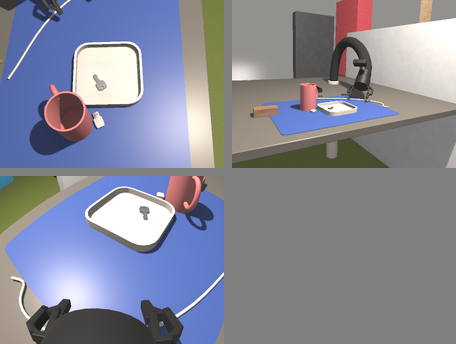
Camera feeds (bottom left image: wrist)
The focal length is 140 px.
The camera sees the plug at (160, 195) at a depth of 28.9 centimetres.
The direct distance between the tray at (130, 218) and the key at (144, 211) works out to 3.3 centimetres.
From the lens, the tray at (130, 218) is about 25.3 centimetres away.
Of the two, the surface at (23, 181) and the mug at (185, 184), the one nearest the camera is the mug at (185, 184).
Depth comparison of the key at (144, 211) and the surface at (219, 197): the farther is the surface at (219, 197).
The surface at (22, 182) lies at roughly 176.3 centimetres from the camera.
